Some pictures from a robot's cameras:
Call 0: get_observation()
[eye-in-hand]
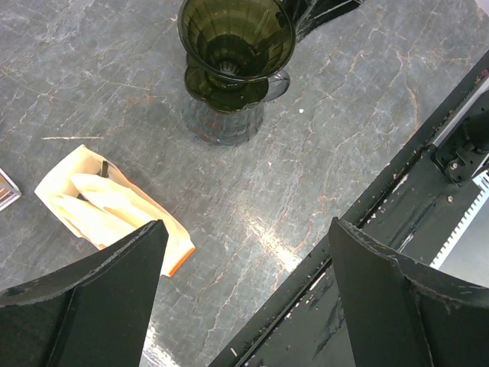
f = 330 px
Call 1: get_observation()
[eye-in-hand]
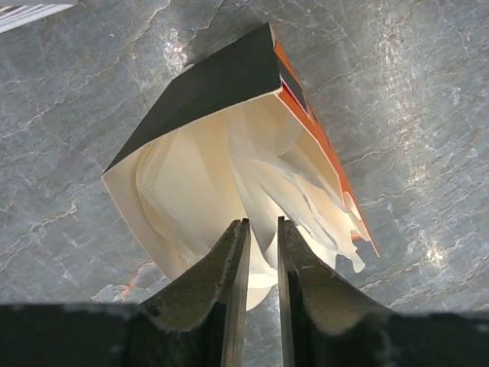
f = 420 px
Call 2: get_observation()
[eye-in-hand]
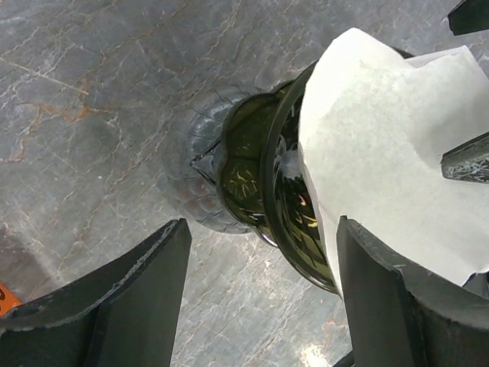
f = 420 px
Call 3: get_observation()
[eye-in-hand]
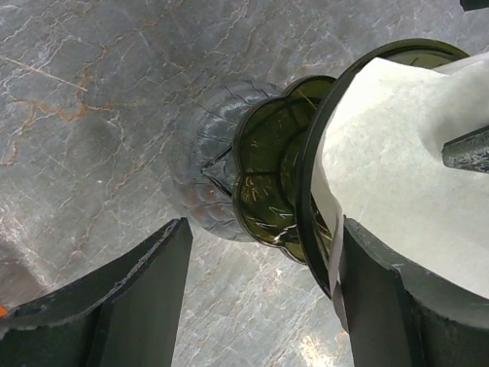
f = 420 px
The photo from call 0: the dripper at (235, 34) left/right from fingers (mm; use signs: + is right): -13
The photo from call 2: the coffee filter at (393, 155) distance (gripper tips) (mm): 55
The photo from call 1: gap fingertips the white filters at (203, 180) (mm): 28
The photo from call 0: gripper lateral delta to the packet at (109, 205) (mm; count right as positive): -123
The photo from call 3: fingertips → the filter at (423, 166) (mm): 71
